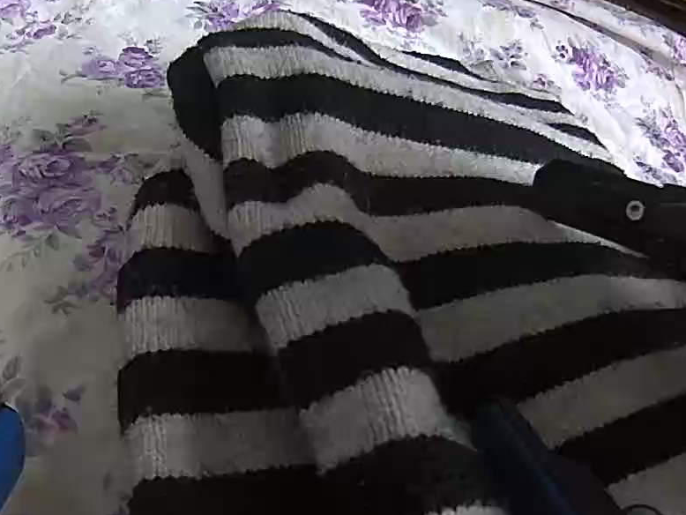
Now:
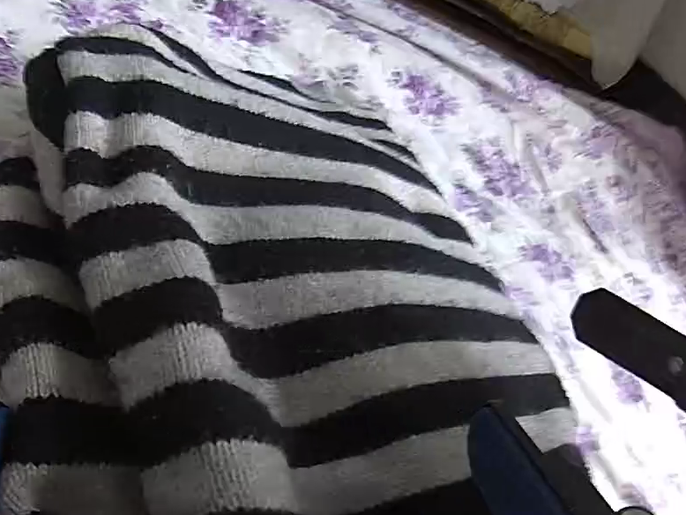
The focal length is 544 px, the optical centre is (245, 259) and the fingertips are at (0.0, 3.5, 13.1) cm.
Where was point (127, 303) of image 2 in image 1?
[320, 343]
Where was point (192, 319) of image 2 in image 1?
[403, 363]
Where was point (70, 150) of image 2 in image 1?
[231, 161]
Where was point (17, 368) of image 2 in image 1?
[180, 422]
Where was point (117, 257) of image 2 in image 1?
[302, 286]
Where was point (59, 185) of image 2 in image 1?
[222, 203]
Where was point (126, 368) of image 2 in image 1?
[322, 421]
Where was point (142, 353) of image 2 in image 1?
[343, 404]
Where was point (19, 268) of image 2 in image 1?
[179, 305]
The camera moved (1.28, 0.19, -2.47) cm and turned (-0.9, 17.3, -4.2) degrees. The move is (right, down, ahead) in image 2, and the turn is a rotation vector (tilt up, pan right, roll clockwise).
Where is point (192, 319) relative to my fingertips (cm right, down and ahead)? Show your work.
In image 1: (403, 363)
Lens distortion: too large to triangulate
Depth by eye ≈ 11.7 cm
Right of the camera = (x - centre x) * depth / focal length = (192 - 245) * 11.7 / 544 = -1.1 cm
Down from the camera = (y - centre y) * depth / focal length = (319 - 259) * 11.7 / 544 = 1.3 cm
From the fingertips = (right, down, depth) - fingertips = (-1.1, 1.3, 11.7) - (0.0, 3.5, 13.1) = (-1.1, -2.2, -1.4) cm
Between the fingers? no
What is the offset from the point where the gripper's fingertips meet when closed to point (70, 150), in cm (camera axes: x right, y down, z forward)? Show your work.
In image 1: (231, 161)
Lens distortion: too large to triangulate
Depth by eye ≈ 14.8 cm
Right of the camera ≈ -5.0 cm
Down from the camera ≈ -3.1 cm
From the fingertips = (right, down, depth) - fingertips = (-5.0, -3.1, 14.8) - (0.0, 3.5, 13.1) = (-5.0, -6.6, 1.7) cm
Between the fingers? no
